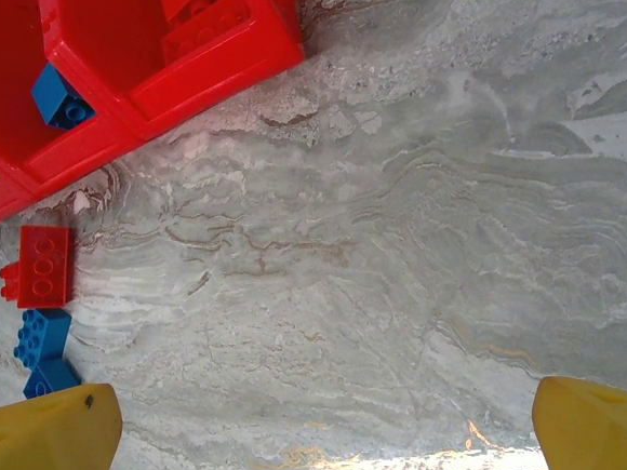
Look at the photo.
Which is the closer of the two, the spot at column 516, row 308 or the spot at column 95, row 151? Answer in a sentence.
Of the two, the spot at column 516, row 308 and the spot at column 95, row 151, the one nearest the camera is the spot at column 516, row 308.
Tell me how far it is between the spot at column 95, row 151 and the spot at column 509, row 467. No need to be exact. Answer in a sentence.
The real-world distance between the spot at column 95, row 151 and the spot at column 509, row 467 is approximately 12 inches.
For this image, determine the depth of the spot at column 249, row 186. No need to be exact. Answer in a sentence.
The depth of the spot at column 249, row 186 is 10 inches.
